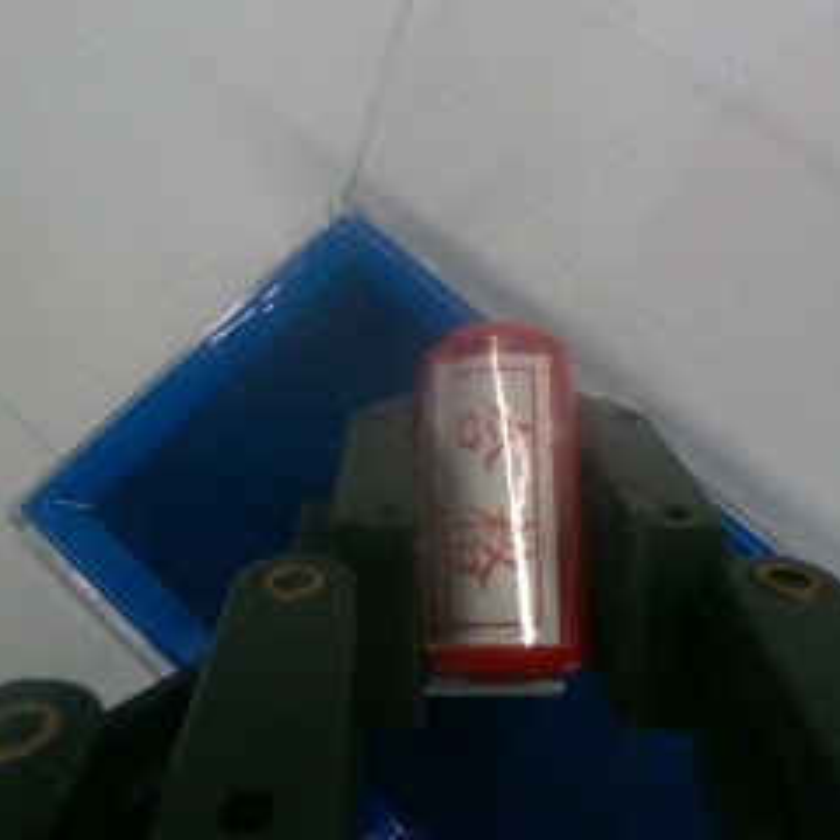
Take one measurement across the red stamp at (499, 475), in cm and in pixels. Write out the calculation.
Actual size ~ 4.4 cm
Endpoints: (494, 323), (506, 683)
Apparent size = sqrt((506 - 494)**2 + (683 - 323)**2) = 360 px
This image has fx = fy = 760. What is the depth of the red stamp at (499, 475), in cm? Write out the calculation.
Depth = focal length * actual size / apparent size = 760 * 4.4 / 360 = 9.3 cm
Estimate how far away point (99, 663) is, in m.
0.136
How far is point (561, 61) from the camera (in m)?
0.188
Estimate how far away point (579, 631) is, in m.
0.089
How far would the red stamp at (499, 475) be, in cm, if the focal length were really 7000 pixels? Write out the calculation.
Depth = focal length * actual size / apparent size = 7000 * 4.4 / 360 = 85.6 cm
